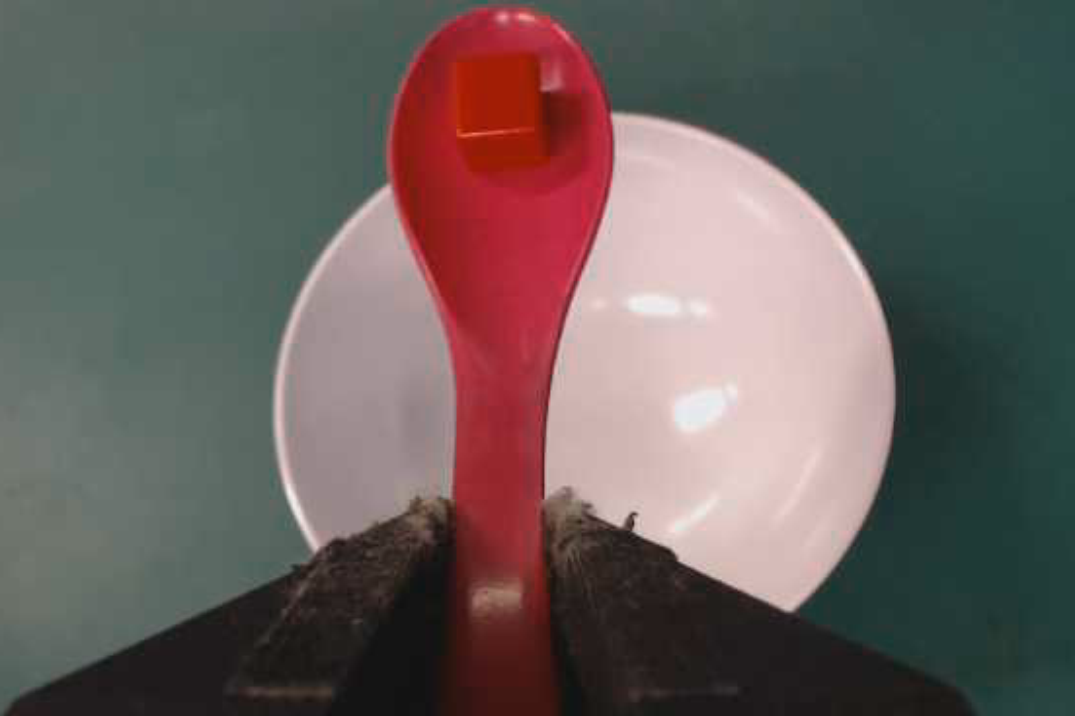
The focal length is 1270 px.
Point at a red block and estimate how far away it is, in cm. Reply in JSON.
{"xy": [496, 100], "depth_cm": 16.7}
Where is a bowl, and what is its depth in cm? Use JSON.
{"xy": [754, 373], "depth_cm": 36.1}
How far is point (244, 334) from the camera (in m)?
0.409
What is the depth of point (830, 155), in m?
0.402
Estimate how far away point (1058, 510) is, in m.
0.361
